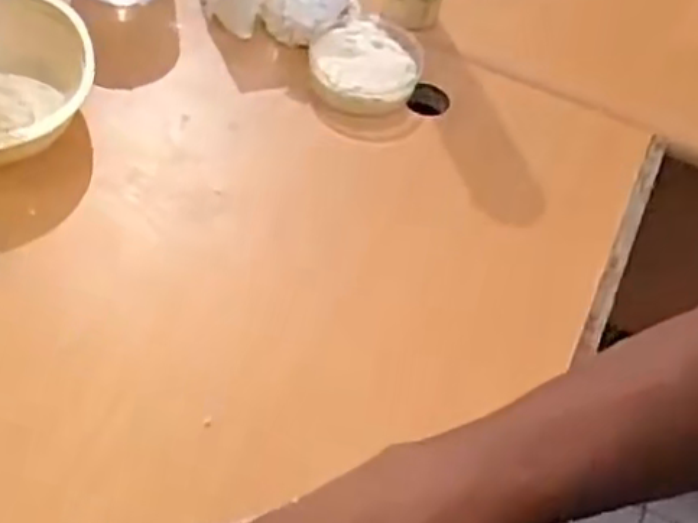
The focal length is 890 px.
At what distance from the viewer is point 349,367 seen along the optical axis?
34.78 inches

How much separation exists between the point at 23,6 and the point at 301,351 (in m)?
0.457

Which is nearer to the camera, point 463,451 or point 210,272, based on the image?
point 463,451

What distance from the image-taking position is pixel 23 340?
0.752 m

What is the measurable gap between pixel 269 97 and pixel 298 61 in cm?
6.7

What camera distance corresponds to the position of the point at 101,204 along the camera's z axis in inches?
32.18

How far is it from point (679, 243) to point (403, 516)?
31.73 inches

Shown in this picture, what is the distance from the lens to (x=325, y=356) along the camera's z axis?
87.9 centimetres

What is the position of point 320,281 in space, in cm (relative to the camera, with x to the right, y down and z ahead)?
(-3.1, 1.9, 88.7)

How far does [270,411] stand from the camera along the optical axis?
2.808ft

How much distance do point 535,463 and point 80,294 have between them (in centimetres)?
53.0

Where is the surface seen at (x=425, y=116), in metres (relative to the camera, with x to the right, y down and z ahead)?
(0.076, -0.153, 0.969)

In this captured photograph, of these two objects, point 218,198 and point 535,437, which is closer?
point 535,437

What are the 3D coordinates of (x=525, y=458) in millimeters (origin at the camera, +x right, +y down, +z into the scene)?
(66, 77, 364)

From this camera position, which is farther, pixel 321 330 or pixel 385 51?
pixel 385 51

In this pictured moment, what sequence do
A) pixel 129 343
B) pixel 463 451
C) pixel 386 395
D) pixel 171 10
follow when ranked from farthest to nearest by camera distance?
pixel 171 10, pixel 386 395, pixel 129 343, pixel 463 451

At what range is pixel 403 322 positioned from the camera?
90.4cm

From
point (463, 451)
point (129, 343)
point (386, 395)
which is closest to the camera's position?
point (463, 451)

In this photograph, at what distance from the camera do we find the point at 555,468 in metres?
0.365

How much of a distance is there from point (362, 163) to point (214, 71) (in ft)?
0.631

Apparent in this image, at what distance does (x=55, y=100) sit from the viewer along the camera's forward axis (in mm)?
867

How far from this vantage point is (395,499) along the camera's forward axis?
350 millimetres

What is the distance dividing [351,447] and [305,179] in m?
0.265
